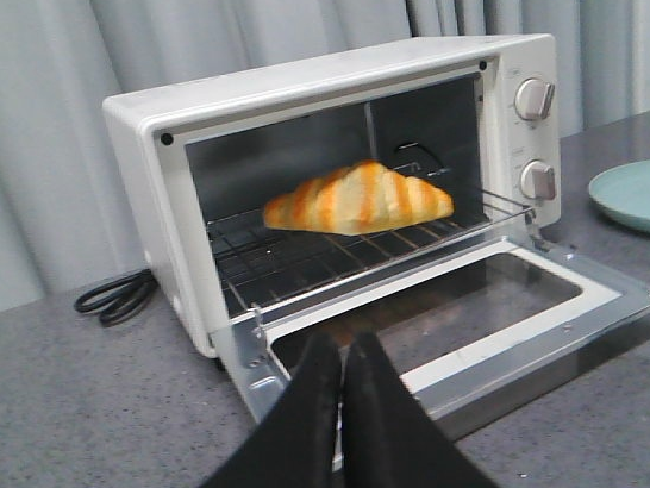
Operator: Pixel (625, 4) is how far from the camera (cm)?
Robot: Around 88.3 cm
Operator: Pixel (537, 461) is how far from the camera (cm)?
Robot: Around 33.6 cm
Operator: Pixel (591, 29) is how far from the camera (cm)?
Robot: Around 87.8 cm
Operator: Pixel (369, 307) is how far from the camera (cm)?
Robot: Around 51.3 cm
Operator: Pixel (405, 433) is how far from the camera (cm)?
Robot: Around 7.8 cm
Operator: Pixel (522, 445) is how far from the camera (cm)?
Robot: Around 34.8 cm
